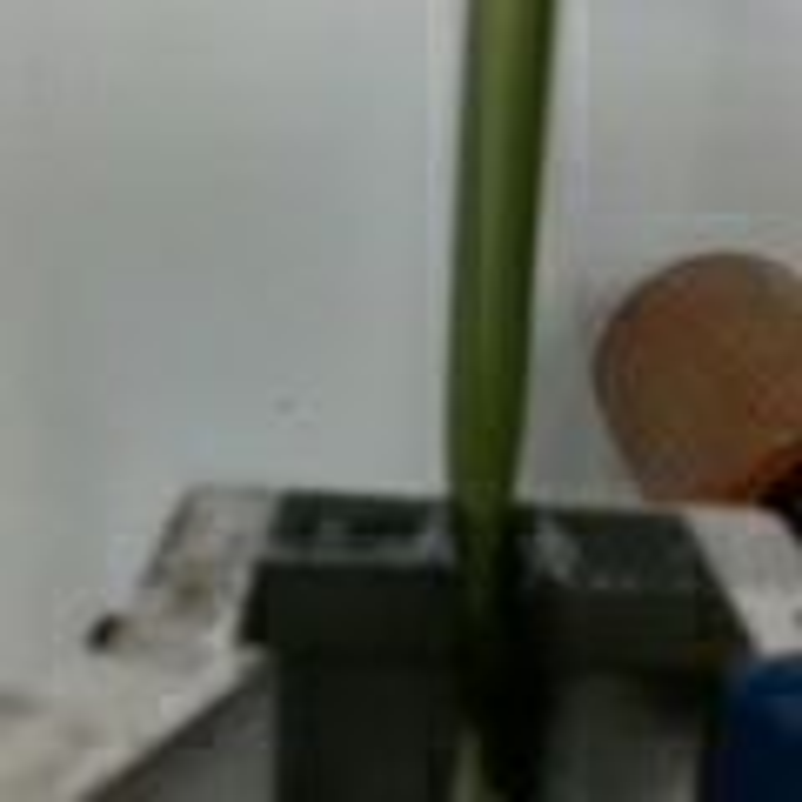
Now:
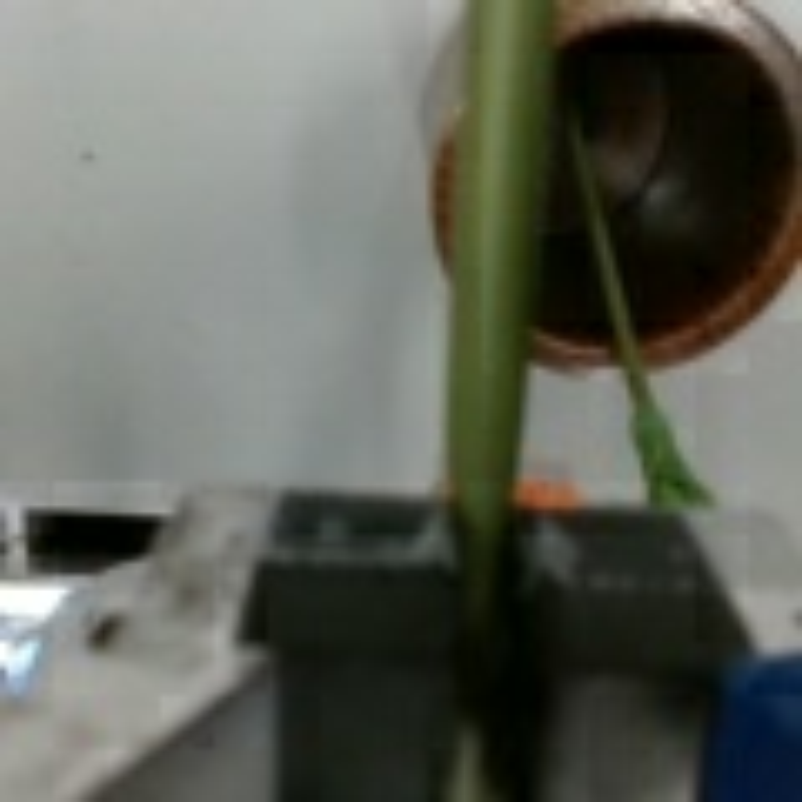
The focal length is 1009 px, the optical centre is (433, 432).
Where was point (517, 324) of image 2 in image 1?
on the gripper
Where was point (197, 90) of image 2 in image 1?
[389, 349]
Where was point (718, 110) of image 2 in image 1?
out of view
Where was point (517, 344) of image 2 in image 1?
on the gripper
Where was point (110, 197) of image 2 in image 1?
[301, 438]
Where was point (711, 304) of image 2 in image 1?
out of view
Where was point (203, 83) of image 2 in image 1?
[395, 343]
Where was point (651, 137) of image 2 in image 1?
out of view
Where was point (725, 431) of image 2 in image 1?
out of view
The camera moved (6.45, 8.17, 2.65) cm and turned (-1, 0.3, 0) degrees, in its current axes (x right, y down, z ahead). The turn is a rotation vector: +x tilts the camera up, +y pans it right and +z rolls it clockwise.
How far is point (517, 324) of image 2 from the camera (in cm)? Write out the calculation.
In image 1: it moves with the camera, so can't triangulate
Depth: about 6.7 cm
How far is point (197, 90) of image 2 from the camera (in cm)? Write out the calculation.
In image 1: (389, 349)
Lens distortion: small
Without the rotation = (389, 349) rotated by (1, -0.3, 0) degrees = (384, 331)
Parallax in y = 331 - 90 = 241 px
Pixels from centre = 331 - 432 = -101 px
Depth = (focal length * move down - pixels from centre * move ahead) / parallax = (1009 * 8.17 - (-101) * 2.65) / 241 = (8243.53 - (-267.65)) / 241 = 8511.18 / 241 = 35.3 cm
